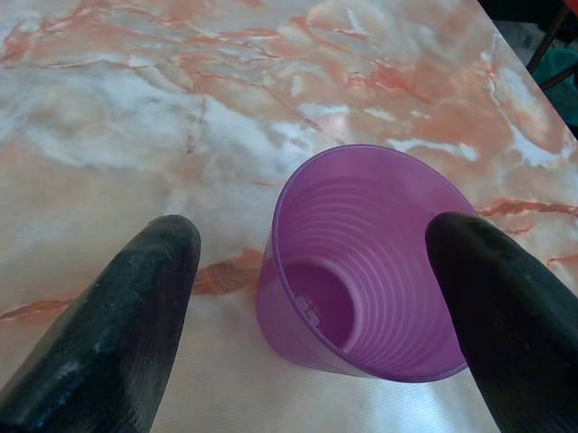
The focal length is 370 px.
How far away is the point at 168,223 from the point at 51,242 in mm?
106

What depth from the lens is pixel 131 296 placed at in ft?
0.21

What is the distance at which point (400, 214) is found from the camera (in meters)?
0.14

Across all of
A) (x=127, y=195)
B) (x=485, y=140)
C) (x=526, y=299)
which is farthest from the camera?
(x=485, y=140)

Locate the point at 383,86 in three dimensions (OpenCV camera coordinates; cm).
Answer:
(7.1, -10.2, 27.7)

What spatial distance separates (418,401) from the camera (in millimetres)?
173

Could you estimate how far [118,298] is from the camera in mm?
63

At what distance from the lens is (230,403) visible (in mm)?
153

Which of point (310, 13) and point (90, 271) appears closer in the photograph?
point (90, 271)

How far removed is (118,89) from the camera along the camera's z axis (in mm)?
212

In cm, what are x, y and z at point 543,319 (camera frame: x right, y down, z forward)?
(4.3, 1.7, 6.2)

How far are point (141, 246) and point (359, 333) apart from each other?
131mm

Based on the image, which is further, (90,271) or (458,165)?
(458,165)

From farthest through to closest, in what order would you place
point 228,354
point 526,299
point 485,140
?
point 485,140, point 228,354, point 526,299

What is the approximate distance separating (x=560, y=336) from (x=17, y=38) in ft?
0.92

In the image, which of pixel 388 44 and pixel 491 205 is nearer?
pixel 491 205

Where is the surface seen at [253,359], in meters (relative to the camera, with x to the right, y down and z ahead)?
(-0.016, 0.062, 0.163)

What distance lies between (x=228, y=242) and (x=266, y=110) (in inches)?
3.76

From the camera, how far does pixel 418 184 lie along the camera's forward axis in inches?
4.97

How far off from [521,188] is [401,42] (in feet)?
0.51

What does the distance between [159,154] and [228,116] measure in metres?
0.05

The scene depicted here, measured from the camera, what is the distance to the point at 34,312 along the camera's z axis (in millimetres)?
151

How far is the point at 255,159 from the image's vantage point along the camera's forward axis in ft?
0.70
